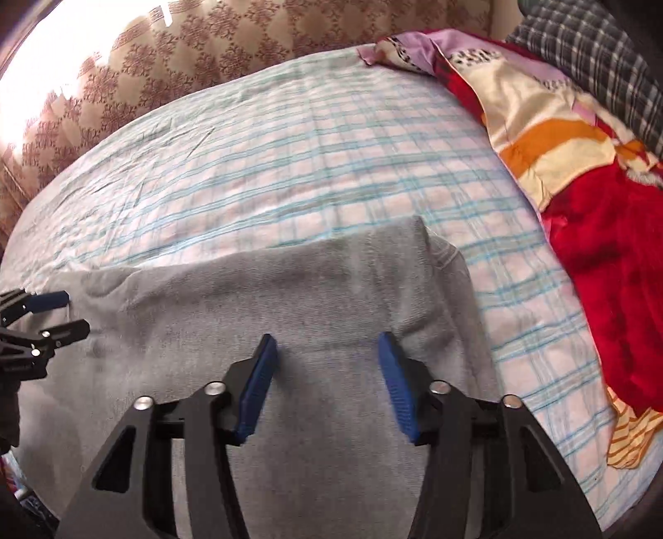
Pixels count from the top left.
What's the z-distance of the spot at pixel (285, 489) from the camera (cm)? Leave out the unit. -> 8.7
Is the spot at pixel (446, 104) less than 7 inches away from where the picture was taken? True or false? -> False
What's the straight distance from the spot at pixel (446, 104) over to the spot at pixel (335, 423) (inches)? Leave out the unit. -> 13.6
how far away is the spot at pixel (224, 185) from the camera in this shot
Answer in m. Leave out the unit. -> 0.222
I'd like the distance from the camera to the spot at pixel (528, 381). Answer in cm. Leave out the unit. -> 9.5
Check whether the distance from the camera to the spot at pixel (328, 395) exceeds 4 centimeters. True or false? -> True
